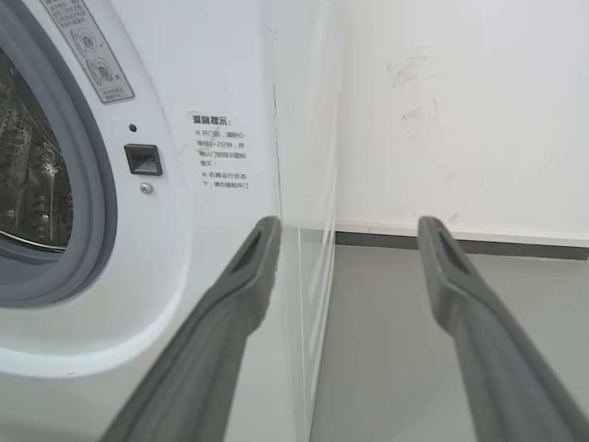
<question>Which is further off, the surface at (539, 71) or the surface at (481, 327)?</question>
<answer>The surface at (539, 71).</answer>
<question>How far away does the white wall seen at (494, 98) sit from the point where this was shot? A rough figure will do. Don't use digits.</question>
<answer>Seventy centimetres.</answer>
<question>Between the surface at (195, 16) and the surface at (486, 385), which is further from where the shot was taken?</question>
<answer>The surface at (195, 16).</answer>
